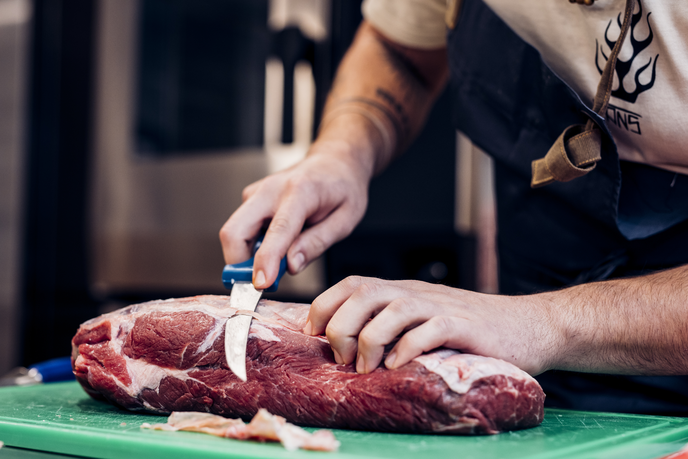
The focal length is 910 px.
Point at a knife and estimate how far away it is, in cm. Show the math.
Location: (243, 302)
Edge pixels: (233, 372), (262, 234)
Apparent span = sqrt((262 - 233)^2 + (372 - 234)^2) = 141 px
Real span: about 9.5 cm
Depth = focal length * real span / apparent span = 910 * 9.5 / 141 = 61.3 cm
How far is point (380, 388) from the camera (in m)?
0.53
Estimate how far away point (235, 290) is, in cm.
63.4
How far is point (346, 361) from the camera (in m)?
0.56
